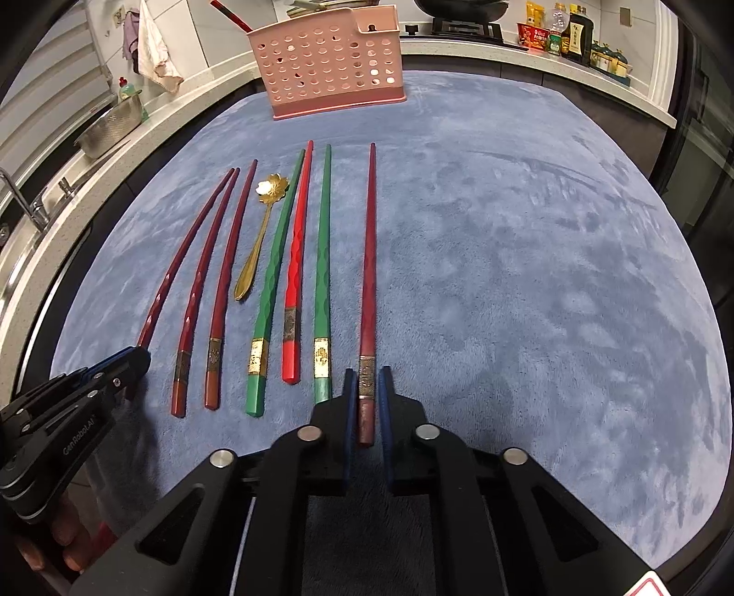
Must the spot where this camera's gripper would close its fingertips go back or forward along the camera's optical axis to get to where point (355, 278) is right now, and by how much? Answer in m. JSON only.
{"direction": "forward", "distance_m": 0.027}

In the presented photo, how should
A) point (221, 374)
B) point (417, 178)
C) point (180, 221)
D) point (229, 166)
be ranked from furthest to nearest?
1. point (229, 166)
2. point (180, 221)
3. point (417, 178)
4. point (221, 374)

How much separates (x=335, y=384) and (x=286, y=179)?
17.1cm

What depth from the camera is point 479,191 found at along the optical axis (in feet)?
0.600

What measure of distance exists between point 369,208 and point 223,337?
0.124 metres

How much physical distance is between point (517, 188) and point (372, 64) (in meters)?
0.242

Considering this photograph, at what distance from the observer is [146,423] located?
126mm

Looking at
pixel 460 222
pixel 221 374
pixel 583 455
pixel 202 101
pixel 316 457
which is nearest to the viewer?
pixel 316 457

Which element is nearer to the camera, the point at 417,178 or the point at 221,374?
the point at 221,374

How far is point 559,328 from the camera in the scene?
12.3 centimetres

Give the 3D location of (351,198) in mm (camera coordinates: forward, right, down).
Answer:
(194, -13, -79)

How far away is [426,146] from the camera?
0.731ft

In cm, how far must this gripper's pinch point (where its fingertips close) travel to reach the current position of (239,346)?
7.6

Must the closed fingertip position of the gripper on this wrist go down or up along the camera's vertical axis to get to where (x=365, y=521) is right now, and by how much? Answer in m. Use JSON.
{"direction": "down", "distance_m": 0.051}

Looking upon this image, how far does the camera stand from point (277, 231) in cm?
18.1

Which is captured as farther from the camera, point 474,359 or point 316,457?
point 474,359

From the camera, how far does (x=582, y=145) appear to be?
219 millimetres

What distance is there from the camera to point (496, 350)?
124mm

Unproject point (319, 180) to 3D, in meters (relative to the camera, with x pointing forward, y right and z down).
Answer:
(0.213, -0.040, -0.104)

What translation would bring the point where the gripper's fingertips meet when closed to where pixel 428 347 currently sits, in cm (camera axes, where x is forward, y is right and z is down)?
(0.1, 2.7, -1.8)

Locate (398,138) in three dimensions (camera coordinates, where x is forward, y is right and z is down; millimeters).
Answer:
(236, 29, -163)

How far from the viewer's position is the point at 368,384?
0.407 feet

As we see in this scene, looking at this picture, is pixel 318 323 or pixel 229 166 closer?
pixel 318 323

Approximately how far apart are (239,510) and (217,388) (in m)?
0.095

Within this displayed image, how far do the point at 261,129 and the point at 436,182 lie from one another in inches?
10.62

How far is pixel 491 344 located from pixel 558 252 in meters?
0.082

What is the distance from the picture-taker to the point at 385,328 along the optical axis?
0.455ft
